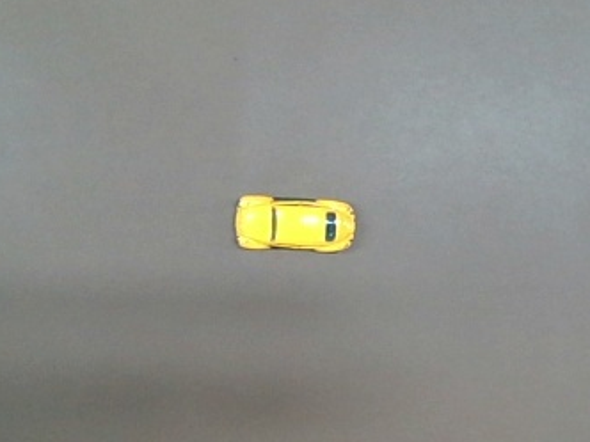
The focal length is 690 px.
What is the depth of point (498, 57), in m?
0.602
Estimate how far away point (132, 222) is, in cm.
62.3
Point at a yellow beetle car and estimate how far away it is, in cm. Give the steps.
Location: (267, 221)
Edges: (235, 222), (354, 225)
Apparent size = sqrt((354 - 235)^2 + (225 - 222)^2) = 119 px
Actual size ≈ 10.2 cm
Distance from the camera = focal length * actual size / apparent size = 690 * 10.2 / 119 = 59.1 cm
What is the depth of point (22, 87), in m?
0.605
